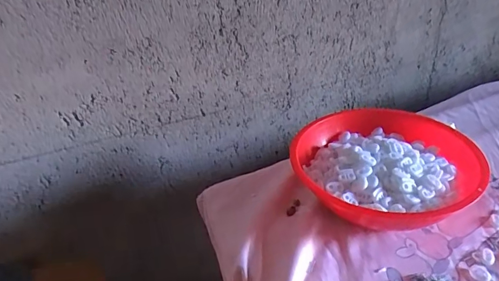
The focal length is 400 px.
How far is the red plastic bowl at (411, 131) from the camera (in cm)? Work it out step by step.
Edge pixels: (291, 166), (490, 167)
True span ~ 28.5 cm
Apparent span = sqrt((490 - 291)**2 + (167 - 166)**2) = 199 px
Depth = focal length * true span / apparent span = 400 * 28.5 / 199 = 57.3 cm
